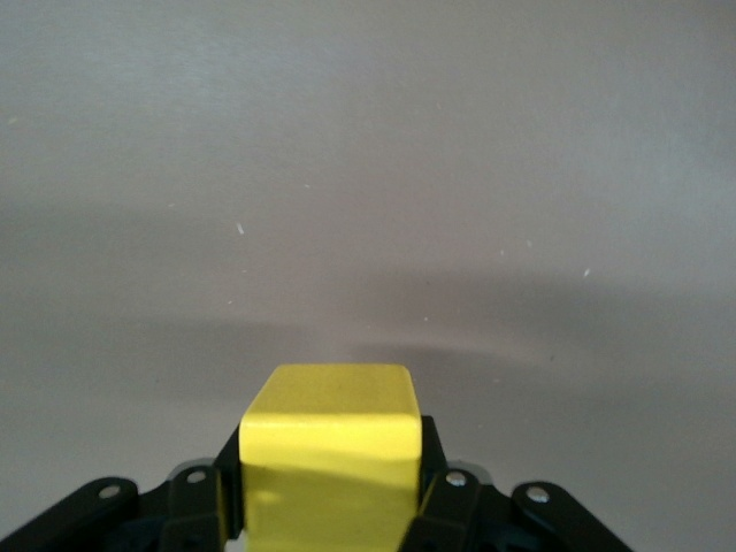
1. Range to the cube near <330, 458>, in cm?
12.0 centimeters
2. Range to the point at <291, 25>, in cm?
21.7 centimeters
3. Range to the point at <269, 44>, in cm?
21.9 centimeters
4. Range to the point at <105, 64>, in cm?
22.3 centimeters
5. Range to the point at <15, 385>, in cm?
26.2 centimeters
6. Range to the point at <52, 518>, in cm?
9.9 centimeters
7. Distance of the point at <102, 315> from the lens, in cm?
25.2 centimeters
